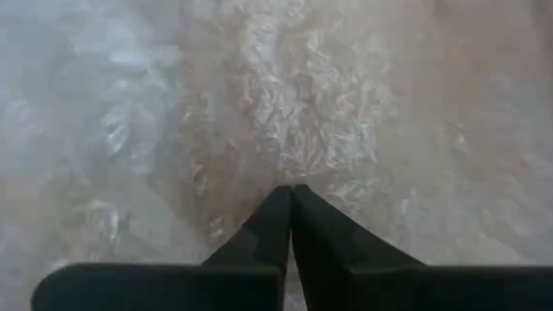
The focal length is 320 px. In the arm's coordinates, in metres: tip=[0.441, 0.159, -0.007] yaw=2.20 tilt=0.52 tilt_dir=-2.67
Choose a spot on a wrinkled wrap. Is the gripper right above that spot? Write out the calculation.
Wrinkled wrap: pixel (275, 112)
Going straight down, the gripper lands at: (288, 196)
Error right in the picture: about -0.005 m
Error up in the picture: about 0.029 m
Picture right, in the arm's axes = (cos(yaw), sin(yaw)) = (cos(2.20), sin(2.20)) = (-0.589, 0.808)
Picture up, in the arm's axes = (-sin(yaw), cos(yaw)) = (-0.808, -0.589)
Move = error right * picture right + error up * picture up = -0.005 * (-0.589, 0.808) + 0.029 * (-0.808, -0.589) = (-0.020, -0.021) m
Goal = tip + move = (0.441, 0.159) + (-0.020, -0.021) = (0.421, 0.138) m
Distance to move = sqrt((-0.020)^2 + (-0.021)^2) = 0.029 m
Lined up (within 0.02 m)? 0.029 >= 0.02, so no
